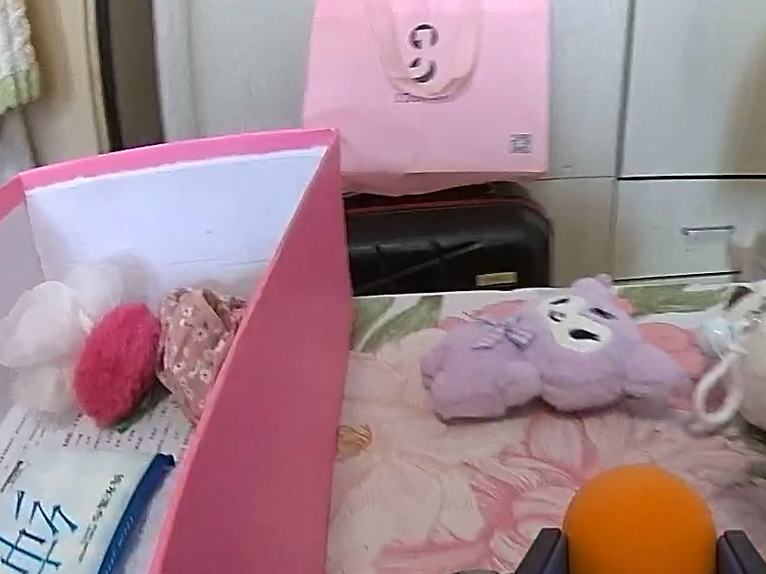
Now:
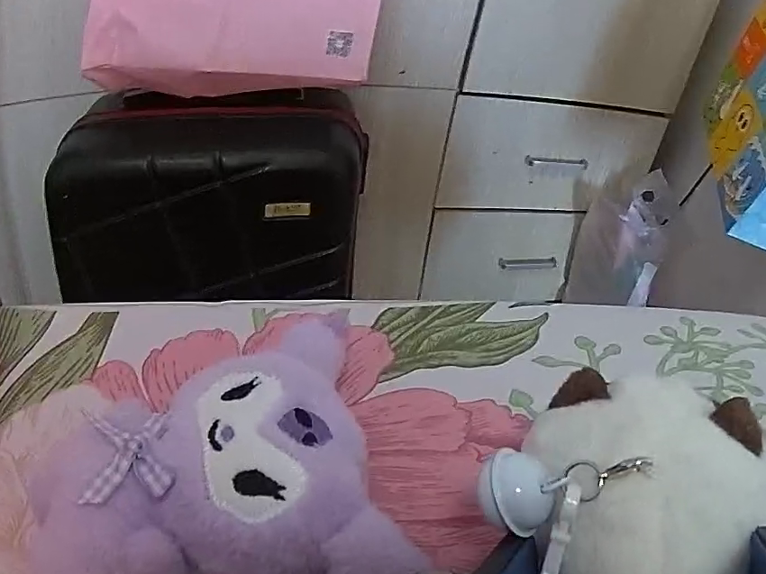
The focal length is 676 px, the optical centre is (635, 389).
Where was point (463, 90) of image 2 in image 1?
[621, 176]
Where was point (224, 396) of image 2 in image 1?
[552, 303]
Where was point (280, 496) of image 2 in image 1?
[598, 340]
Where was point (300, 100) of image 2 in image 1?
[492, 193]
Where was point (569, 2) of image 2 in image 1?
[696, 91]
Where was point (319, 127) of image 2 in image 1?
[512, 212]
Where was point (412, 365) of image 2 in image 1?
[647, 312]
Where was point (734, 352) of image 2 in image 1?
out of view
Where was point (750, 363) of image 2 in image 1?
out of view
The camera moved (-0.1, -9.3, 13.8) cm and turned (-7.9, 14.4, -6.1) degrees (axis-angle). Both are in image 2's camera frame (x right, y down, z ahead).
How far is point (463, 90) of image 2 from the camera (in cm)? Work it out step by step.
Same point in image 1: (621, 176)
Lens distortion: too large to triangulate
Depth: about 82.3 cm
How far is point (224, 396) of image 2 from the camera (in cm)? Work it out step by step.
Same point in image 1: (552, 303)
Lens distortion: too large to triangulate
Depth: about 15.3 cm
